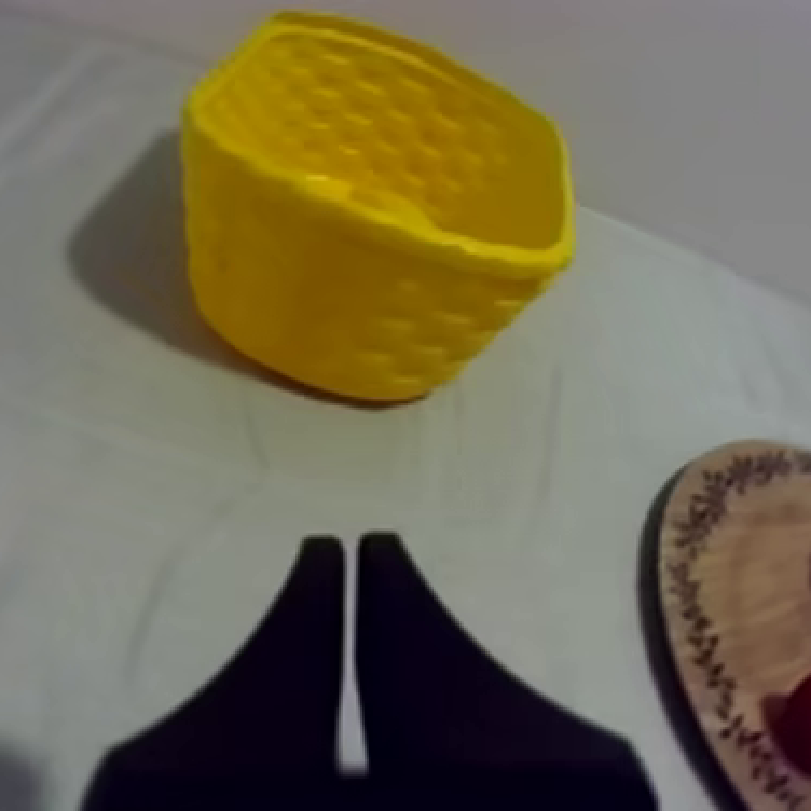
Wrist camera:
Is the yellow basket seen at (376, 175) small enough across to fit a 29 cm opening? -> Yes
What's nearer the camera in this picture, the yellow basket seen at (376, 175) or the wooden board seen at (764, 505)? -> The wooden board is in front.
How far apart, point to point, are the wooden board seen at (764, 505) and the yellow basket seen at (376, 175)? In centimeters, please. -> Just about 33.3 cm.
